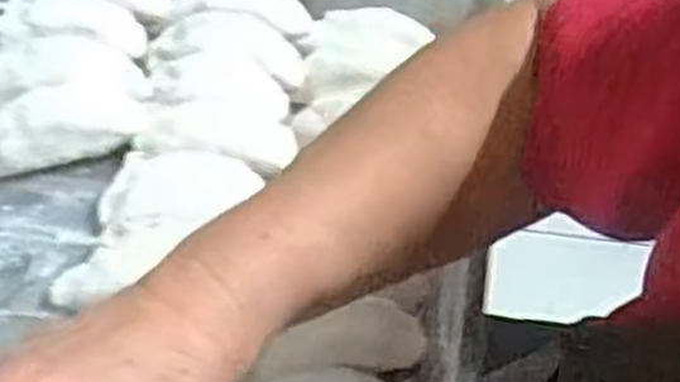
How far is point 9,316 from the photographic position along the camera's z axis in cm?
52.3

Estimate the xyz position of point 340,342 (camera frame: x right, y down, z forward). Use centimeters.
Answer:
(0.0, 7.5, 50.1)

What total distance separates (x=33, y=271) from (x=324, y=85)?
18.8 centimetres

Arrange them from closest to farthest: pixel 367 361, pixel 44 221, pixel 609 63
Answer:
1. pixel 609 63
2. pixel 367 361
3. pixel 44 221

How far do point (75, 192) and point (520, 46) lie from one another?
27.1 centimetres

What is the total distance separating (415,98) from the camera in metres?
0.403

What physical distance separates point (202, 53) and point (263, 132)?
5.7cm

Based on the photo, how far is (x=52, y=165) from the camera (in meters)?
0.559

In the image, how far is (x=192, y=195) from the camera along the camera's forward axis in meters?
0.531

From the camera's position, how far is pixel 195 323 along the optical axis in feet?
1.115

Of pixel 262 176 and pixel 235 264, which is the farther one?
pixel 262 176

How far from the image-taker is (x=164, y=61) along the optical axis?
57.9 centimetres

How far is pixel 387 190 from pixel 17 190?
0.881 feet

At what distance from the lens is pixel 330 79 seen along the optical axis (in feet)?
1.908

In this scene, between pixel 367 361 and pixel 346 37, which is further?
pixel 346 37

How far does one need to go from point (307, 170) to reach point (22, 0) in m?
0.296

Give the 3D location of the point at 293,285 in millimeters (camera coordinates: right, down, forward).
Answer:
(-16, 33, 358)

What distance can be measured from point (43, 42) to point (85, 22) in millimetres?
26

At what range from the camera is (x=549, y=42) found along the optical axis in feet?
1.303

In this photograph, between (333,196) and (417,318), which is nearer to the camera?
(333,196)

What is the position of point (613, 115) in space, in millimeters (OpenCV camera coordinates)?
(91, -25, 333)

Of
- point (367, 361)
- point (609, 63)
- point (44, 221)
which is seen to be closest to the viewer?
point (609, 63)

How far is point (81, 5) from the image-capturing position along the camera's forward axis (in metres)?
0.592
